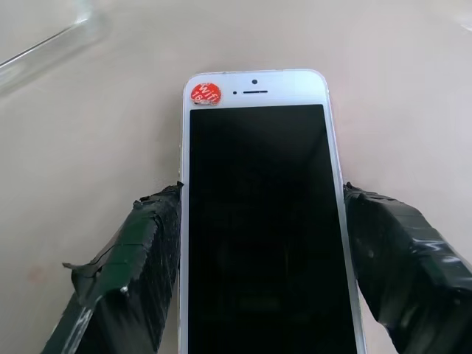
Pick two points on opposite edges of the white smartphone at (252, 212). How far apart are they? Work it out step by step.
Physical size ~ 5.3 cm
Edges: (182, 212), (344, 212)
Size in pixels = 344 - 182 = 162 px
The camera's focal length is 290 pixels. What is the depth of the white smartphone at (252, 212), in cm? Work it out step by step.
Depth = focal length * physical size / size in pixels = 290 * 5.3 / 162 = 9.5 cm
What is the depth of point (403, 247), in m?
0.063
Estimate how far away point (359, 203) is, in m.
0.086
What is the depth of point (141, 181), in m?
0.113
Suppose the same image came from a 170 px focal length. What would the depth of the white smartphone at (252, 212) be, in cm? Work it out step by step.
Depth = focal length * physical size / size in pixels = 170 * 5.3 / 162 = 5.6 cm
